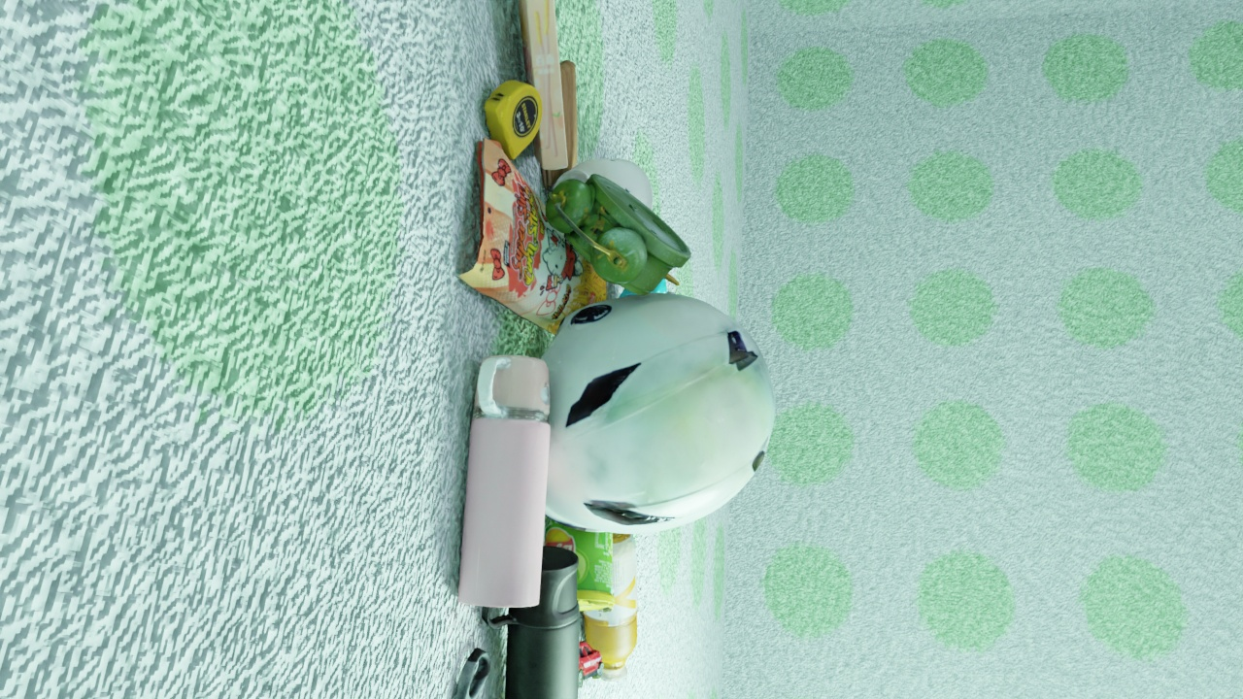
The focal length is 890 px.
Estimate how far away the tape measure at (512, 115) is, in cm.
76.8
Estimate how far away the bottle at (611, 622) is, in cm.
107.8
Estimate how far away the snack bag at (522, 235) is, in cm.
80.6
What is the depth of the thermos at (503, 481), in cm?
71.6
